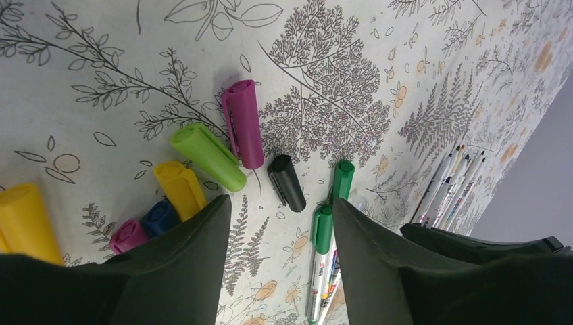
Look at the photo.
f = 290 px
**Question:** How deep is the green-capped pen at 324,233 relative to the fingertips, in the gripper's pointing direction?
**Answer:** Measured along the approach axis, the fingertips are short of the green-capped pen at 324,233 by 1.7 centimeters.

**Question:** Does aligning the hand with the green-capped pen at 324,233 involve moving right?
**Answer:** yep

